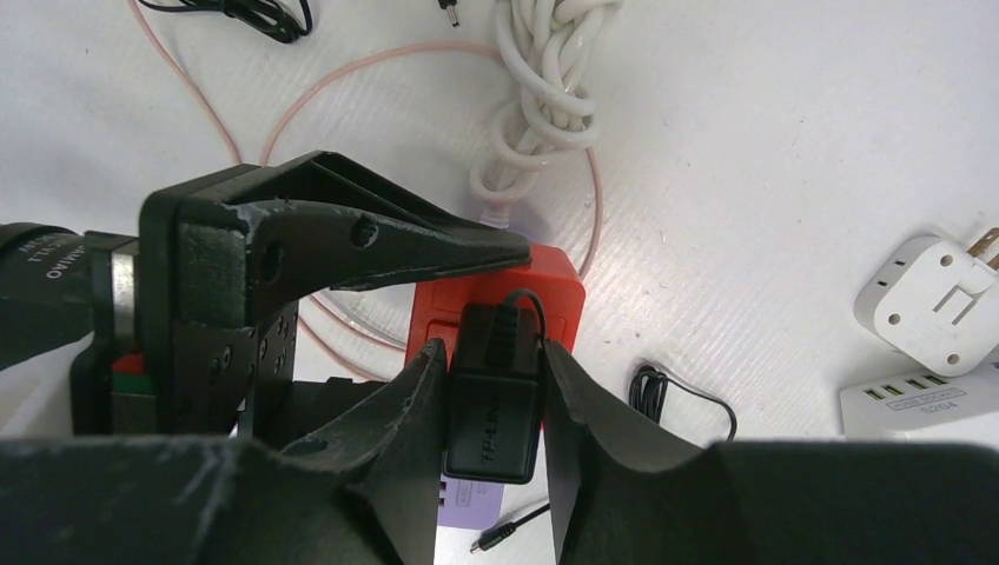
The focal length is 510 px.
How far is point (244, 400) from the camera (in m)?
0.142
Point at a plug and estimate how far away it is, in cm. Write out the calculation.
Position in the image: (927, 300)
Opposite edges: (927, 236), (927, 367)
Apparent size = 367 - 236 = 131 px
Real size ≈ 6.9 cm
Distance = focal length * real size / apparent size = 510 * 6.9 / 131 = 26.9 cm
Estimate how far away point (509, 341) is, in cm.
13.8
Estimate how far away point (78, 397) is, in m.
0.090
